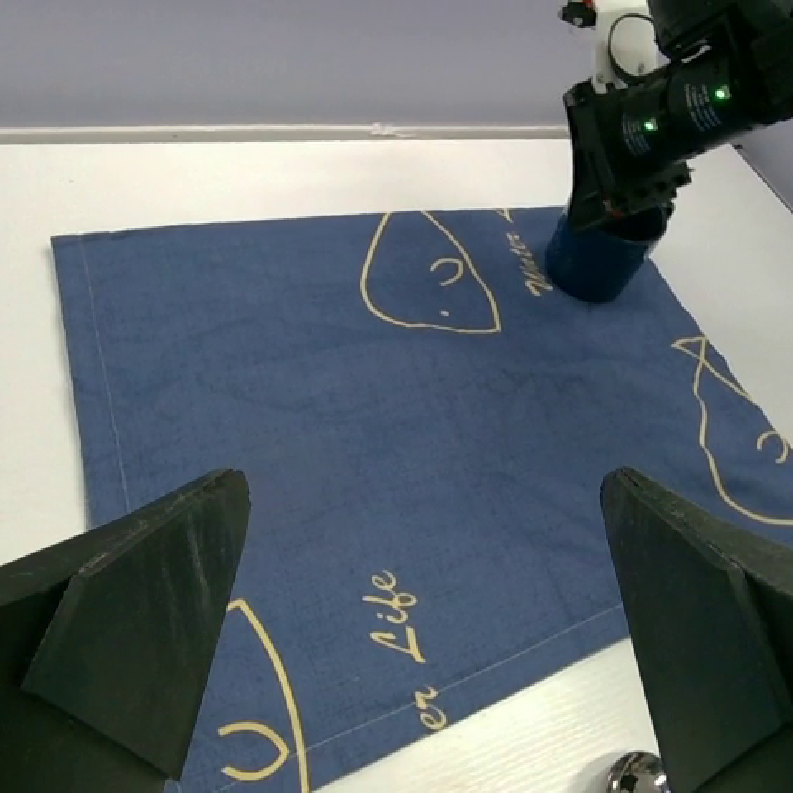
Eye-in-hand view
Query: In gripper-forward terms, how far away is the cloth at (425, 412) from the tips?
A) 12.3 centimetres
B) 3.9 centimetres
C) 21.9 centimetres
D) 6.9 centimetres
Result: C
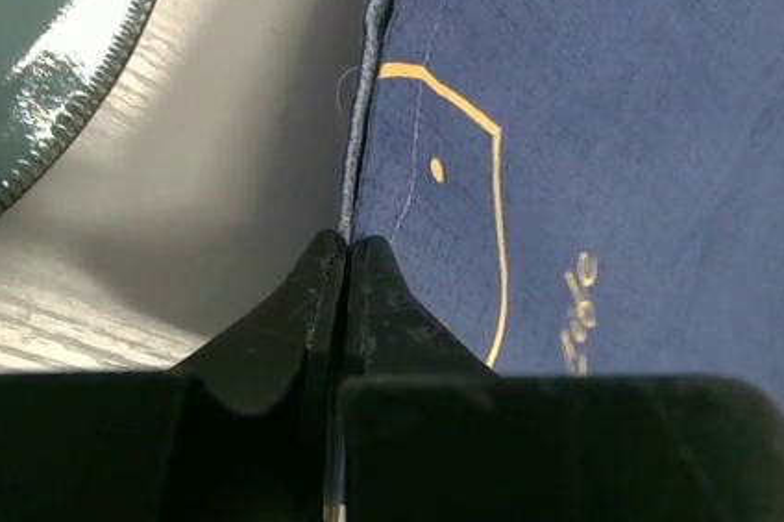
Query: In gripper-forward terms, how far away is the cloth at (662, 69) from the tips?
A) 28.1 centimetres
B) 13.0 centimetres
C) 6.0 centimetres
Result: B
